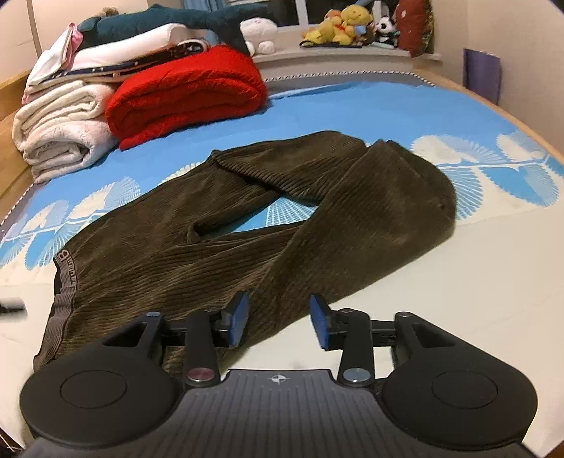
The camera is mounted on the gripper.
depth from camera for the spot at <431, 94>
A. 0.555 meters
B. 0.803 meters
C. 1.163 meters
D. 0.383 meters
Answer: B
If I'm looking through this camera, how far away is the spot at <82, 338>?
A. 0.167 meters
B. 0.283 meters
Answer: B
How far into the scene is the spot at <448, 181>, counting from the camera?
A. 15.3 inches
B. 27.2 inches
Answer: A
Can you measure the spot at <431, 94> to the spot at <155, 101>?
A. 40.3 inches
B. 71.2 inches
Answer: A
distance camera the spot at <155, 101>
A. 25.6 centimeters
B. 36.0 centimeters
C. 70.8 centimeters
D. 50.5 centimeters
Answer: C
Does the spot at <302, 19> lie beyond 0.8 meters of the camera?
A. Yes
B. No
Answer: A
